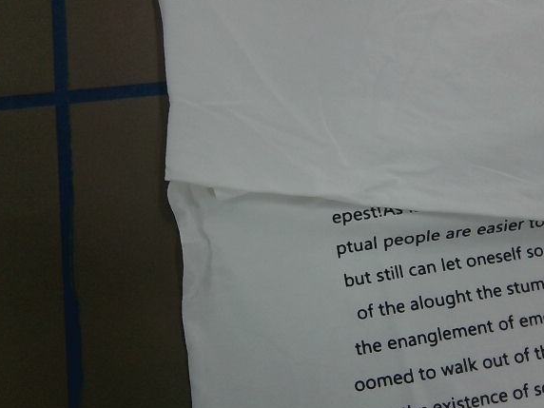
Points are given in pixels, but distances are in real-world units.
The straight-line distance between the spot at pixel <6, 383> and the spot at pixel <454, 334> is twenty-nine centimetres.
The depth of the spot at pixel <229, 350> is twenty-eight centimetres.
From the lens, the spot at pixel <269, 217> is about thirty centimetres away.
